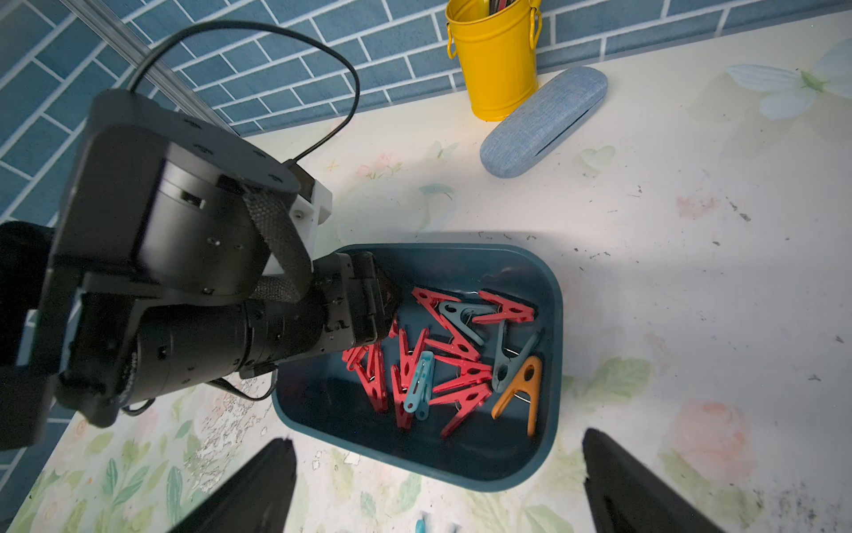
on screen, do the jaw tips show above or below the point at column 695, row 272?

below

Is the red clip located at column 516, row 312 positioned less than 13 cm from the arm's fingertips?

no

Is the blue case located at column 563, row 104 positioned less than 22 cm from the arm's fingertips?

no

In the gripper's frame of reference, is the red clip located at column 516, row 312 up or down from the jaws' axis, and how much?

down: 6.7 cm

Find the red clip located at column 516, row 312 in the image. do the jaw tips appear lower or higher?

lower

